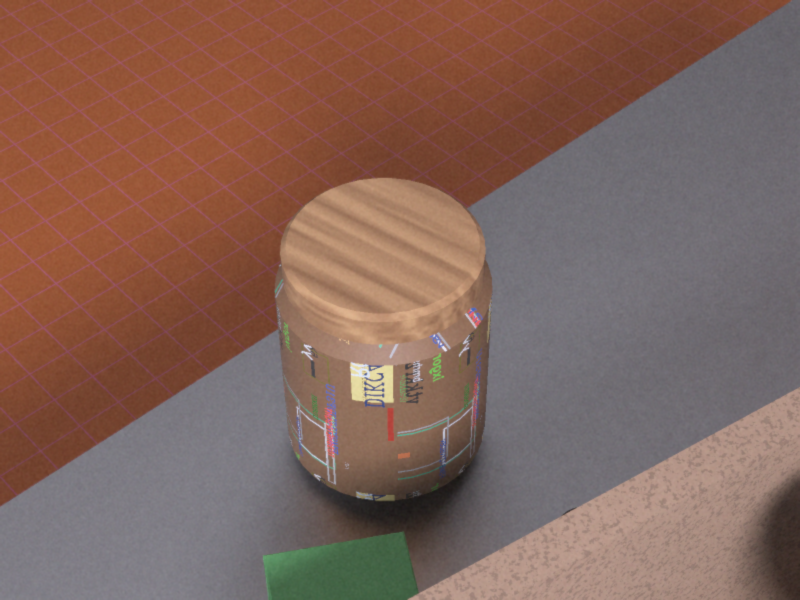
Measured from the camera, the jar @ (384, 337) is 49 cm away.
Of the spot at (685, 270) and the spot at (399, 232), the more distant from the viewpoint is the spot at (685, 270).
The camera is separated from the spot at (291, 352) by 52 cm.
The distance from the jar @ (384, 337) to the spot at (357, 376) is 2 cm.
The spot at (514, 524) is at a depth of 55 cm.
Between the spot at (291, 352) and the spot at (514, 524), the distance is 11 cm.
